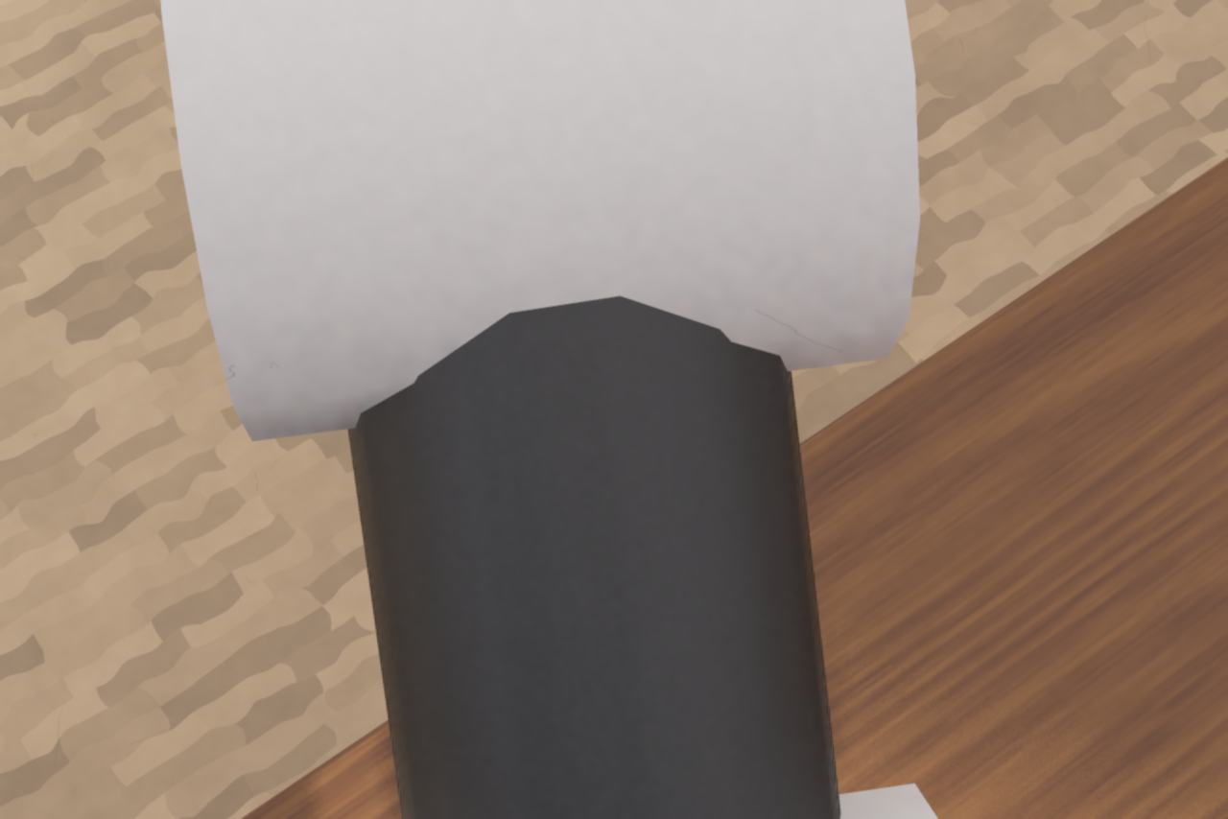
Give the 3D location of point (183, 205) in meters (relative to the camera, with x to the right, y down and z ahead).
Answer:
(-0.309, -0.146, 1.497)

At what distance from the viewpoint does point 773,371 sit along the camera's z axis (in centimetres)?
27.5

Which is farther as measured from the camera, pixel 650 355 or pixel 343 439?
pixel 343 439

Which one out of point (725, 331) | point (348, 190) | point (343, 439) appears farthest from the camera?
point (343, 439)

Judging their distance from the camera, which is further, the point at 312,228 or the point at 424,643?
the point at 424,643

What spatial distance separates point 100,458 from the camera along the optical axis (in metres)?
1.400

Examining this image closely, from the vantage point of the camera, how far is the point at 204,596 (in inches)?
53.25

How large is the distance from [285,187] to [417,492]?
0.149ft

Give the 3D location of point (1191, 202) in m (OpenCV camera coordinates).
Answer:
(0.160, -0.057, 0.580)

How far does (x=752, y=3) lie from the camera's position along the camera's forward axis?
24.7 centimetres

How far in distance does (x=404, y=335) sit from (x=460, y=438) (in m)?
0.015

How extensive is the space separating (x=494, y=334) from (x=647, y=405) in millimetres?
21

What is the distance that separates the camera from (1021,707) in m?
0.509

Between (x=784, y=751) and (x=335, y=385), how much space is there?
2.99 inches

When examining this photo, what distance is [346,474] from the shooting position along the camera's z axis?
1.394 meters

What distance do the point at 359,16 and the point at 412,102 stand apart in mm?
12

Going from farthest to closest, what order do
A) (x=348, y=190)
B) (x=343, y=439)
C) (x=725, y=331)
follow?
1. (x=343, y=439)
2. (x=725, y=331)
3. (x=348, y=190)

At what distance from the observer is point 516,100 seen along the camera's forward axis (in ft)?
0.802

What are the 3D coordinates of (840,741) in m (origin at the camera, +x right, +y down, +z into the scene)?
(0.055, 0.080, 0.505)

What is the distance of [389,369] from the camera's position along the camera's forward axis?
262 mm

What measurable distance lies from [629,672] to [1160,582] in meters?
0.295

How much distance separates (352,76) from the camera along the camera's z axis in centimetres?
24.3
